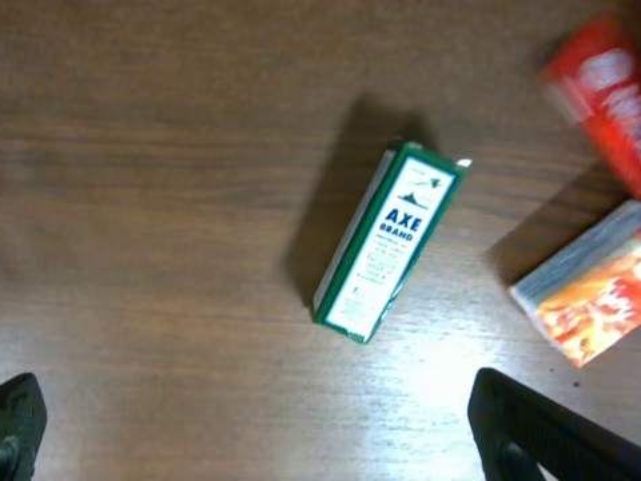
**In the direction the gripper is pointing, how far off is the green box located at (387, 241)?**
roughly 10.4 cm

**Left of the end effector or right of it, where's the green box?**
right

